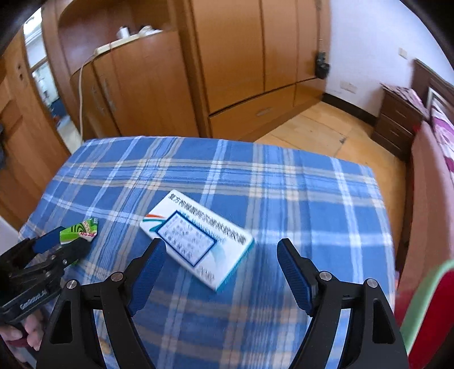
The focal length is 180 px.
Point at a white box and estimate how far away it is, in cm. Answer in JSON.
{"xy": [195, 244], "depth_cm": 12.6}
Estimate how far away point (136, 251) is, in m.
0.145
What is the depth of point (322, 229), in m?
0.141
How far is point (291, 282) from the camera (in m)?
0.083
